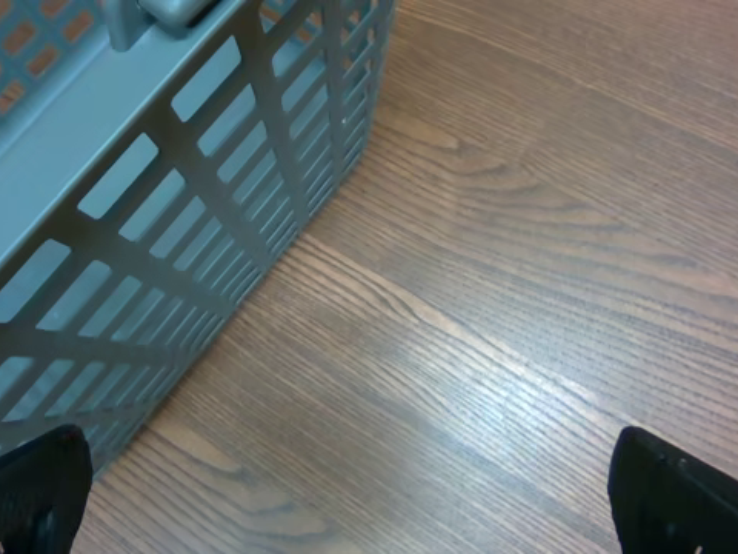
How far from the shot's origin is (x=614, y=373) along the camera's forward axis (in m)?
0.345

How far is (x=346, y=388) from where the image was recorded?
0.345 m

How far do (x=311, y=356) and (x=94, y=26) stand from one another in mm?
301

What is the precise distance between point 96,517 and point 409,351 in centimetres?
24.4

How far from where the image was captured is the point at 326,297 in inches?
14.19

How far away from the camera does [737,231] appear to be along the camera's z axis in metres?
0.366

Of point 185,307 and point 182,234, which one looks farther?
point 185,307

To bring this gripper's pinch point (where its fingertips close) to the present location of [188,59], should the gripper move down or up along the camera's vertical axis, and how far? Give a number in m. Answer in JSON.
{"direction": "up", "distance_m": 0.078}

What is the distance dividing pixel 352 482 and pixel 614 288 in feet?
0.737

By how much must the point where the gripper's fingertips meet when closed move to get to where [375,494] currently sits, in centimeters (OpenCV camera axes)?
(1.1, 11.0, 23.4)

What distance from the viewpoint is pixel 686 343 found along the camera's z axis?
348 mm

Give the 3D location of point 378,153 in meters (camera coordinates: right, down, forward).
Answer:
(0.007, -0.095, 0.386)

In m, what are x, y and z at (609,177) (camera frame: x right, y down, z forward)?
(0.177, -0.073, 0.378)

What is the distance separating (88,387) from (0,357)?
6.5cm

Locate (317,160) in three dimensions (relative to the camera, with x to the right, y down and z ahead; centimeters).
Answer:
(-2.7, -6.1, 26.1)

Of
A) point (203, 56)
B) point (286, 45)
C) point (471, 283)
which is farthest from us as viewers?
point (471, 283)

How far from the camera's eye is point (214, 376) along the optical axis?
1.146 ft

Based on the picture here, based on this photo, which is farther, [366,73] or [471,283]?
[471,283]

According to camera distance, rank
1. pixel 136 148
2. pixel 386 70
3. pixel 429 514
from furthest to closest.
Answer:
pixel 386 70
pixel 429 514
pixel 136 148

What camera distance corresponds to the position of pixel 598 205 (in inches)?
14.68

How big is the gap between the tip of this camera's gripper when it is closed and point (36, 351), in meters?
0.111

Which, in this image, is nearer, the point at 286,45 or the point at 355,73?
the point at 286,45

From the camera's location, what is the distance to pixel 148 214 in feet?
0.509

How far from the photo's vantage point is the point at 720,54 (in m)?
0.400

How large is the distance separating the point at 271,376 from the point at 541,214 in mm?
227

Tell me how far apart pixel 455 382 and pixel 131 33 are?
0.296m

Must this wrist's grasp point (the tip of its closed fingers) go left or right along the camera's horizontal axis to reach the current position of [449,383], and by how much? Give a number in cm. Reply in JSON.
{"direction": "right", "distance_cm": 6.1}
